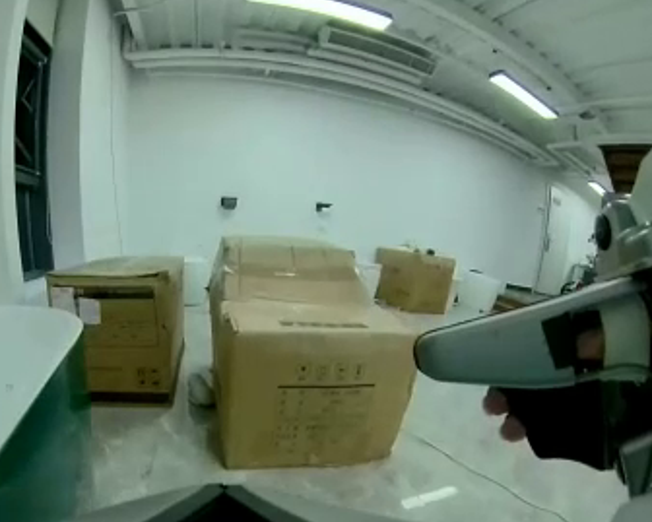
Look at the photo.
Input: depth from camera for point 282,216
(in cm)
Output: About 337.7 cm.
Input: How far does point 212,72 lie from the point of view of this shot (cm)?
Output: About 293.2 cm.
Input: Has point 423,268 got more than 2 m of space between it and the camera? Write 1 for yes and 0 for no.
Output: 1
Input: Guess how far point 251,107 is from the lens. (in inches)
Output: About 124.7 in.
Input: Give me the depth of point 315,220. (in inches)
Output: About 138.9 in.
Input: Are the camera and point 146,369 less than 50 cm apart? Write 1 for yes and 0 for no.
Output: 0
